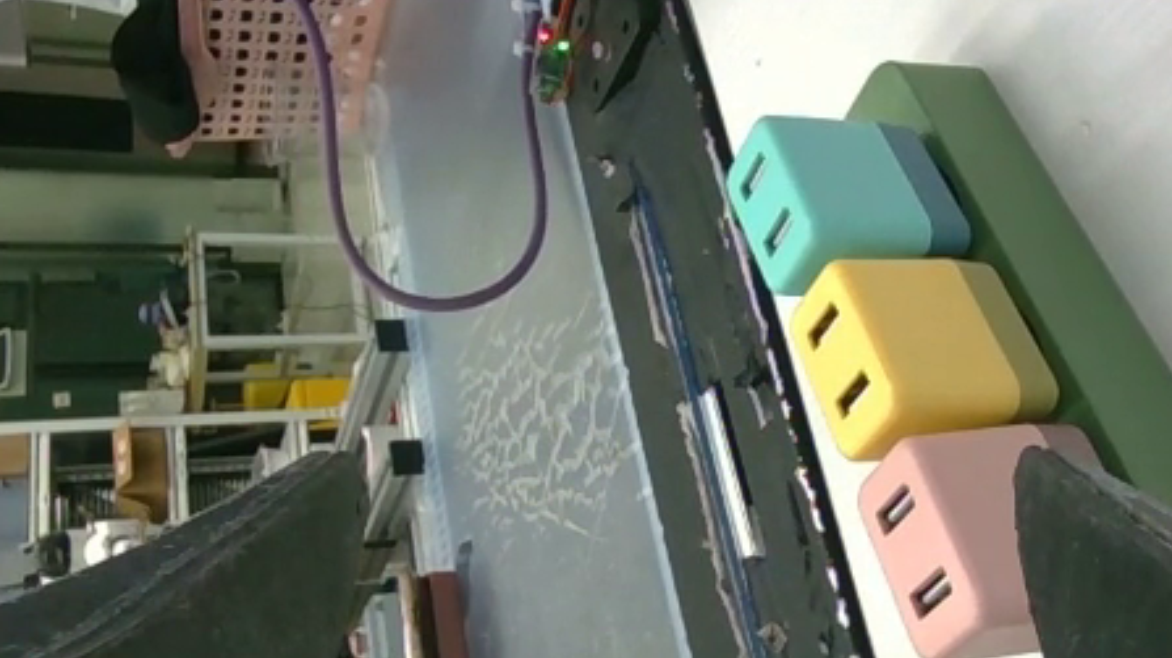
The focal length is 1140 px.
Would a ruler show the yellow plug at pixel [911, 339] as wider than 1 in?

Yes

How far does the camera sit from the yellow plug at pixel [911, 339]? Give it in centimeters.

23.1 cm

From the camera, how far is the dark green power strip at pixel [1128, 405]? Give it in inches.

9.5 in

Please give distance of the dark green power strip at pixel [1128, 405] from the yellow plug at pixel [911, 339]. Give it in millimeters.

52 mm

